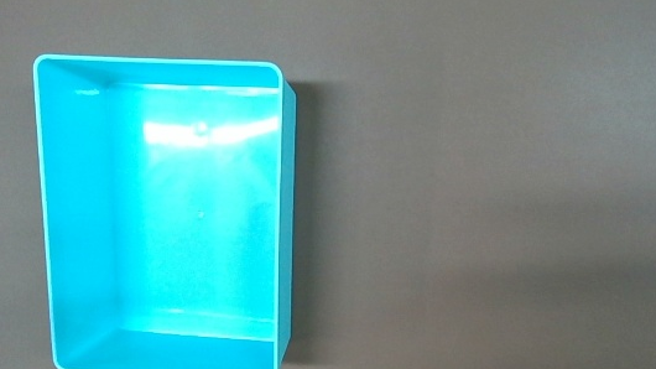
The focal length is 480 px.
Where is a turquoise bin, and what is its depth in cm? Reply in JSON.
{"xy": [166, 155], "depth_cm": 55.9}
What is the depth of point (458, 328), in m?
0.571
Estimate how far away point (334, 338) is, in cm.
58.1
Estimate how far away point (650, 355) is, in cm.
56.3
